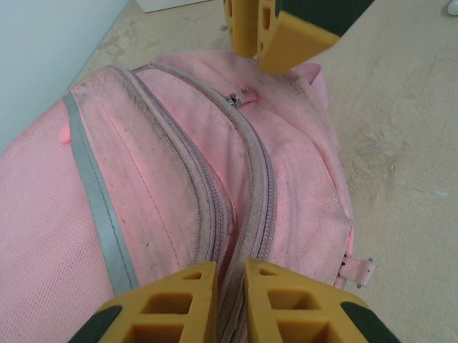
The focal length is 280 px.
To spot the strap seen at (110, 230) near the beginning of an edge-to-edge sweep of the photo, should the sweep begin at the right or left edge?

left

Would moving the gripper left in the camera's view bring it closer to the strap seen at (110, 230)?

yes

